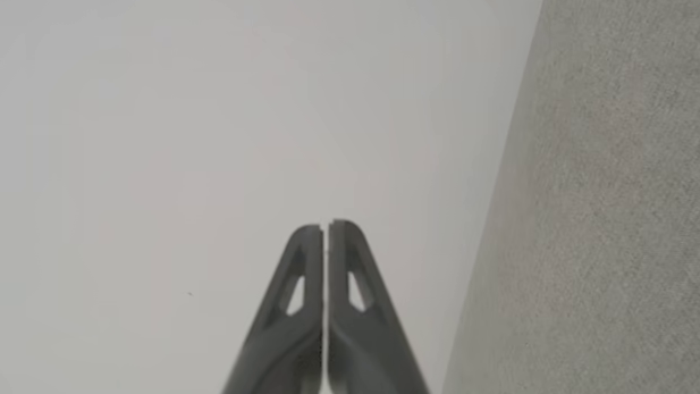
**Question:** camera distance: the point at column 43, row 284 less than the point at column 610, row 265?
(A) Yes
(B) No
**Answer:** B

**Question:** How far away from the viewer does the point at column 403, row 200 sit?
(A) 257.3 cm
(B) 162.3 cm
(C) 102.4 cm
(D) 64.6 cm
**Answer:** D

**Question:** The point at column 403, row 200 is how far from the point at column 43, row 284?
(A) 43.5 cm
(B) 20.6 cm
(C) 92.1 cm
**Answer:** A

